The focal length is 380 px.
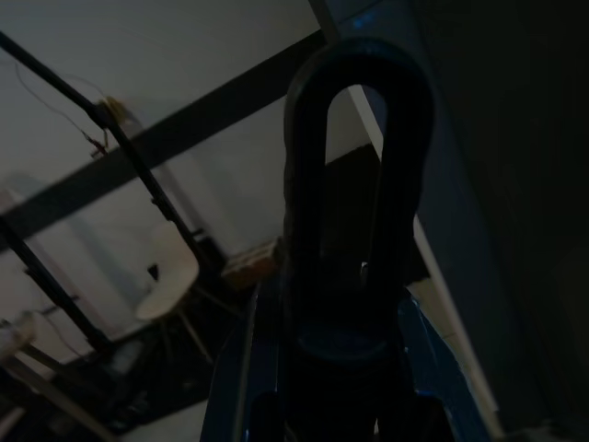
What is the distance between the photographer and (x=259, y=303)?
0.078 metres

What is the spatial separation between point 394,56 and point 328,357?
5.5 centimetres

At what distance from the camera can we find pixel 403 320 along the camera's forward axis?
75mm

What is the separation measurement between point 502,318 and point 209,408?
3.299ft

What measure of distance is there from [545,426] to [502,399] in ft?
0.414

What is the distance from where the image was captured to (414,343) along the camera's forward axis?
0.231 feet

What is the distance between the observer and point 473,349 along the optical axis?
0.947 m

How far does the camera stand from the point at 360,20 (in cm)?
70.7

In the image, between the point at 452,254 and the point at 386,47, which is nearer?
the point at 386,47

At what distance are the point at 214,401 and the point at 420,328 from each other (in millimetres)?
41

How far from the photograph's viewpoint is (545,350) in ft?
2.790

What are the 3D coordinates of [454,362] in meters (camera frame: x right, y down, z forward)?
(0.029, 0.027, 0.070)

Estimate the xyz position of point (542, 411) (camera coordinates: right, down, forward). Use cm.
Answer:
(64.2, 50.3, 98.7)

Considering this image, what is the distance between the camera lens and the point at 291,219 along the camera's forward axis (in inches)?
2.79

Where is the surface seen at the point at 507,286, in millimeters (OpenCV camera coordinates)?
(481, 154, 863)

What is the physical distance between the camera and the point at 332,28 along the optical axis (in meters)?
0.735

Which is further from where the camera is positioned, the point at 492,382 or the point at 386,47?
the point at 492,382

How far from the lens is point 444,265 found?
2.850 ft

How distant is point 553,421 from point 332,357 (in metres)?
1.215

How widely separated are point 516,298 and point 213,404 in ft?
3.120
